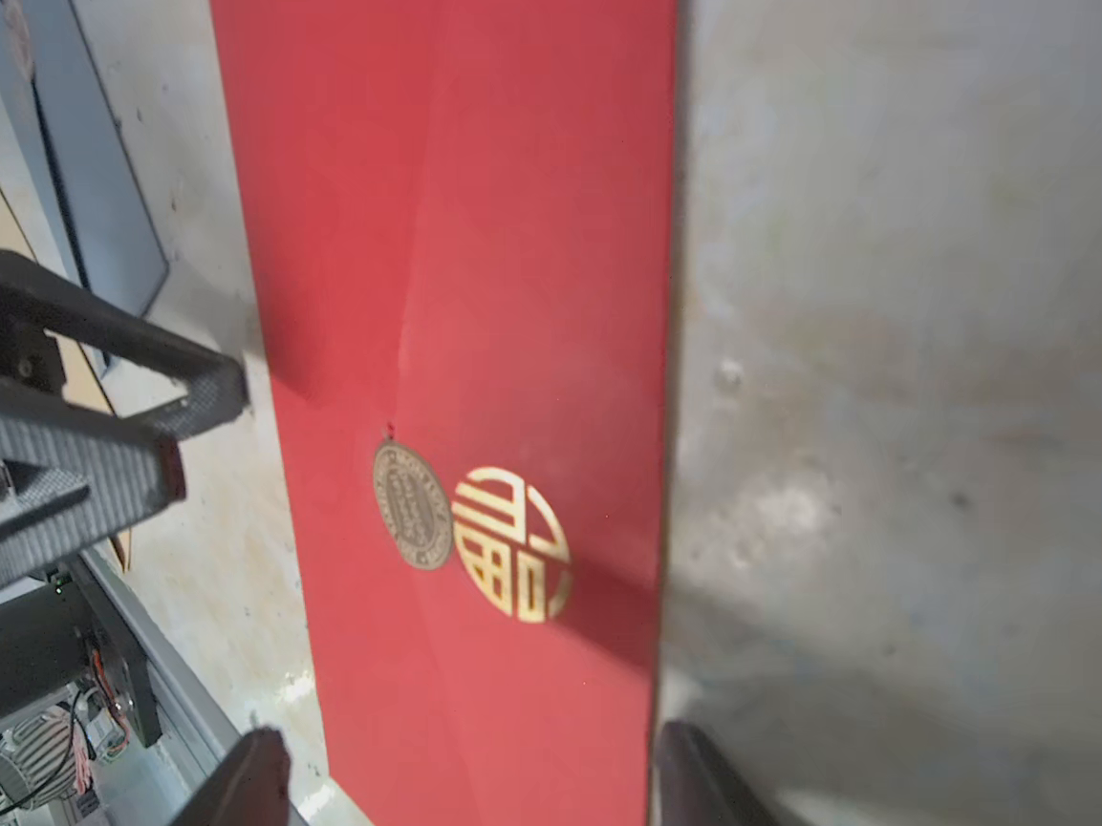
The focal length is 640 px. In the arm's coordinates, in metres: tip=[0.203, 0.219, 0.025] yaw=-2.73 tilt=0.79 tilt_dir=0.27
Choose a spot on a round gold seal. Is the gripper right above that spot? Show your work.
Round gold seal: at (409, 495)
Where the gripper would land: (555, 677)
Gap right in the picture ≈ -0.036 m
Gap up in the picture ≈ 0.017 m
Picture right, in the arm's axes = (cos(yaw), sin(yaw)) = (cos(-2.73), sin(-2.73)) = (-0.916, -0.400)
Picture up, in the arm's axes = (-sin(yaw), cos(yaw)) = (0.400, -0.916)
Move = gap right × picture right + gap up × picture up = -0.036 × (-0.916, -0.400) + 0.017 × (0.400, -0.916) = (0.040, -0.001) m
Target = tip + move = (0.203, 0.219) + (0.040, -0.001) = (0.243, 0.218) m
Distance to move = √(0.040² + (-0.001)²) = 0.040 m
Lined up (within 0.02 m)? 0.040 ≥ 0.02, so no
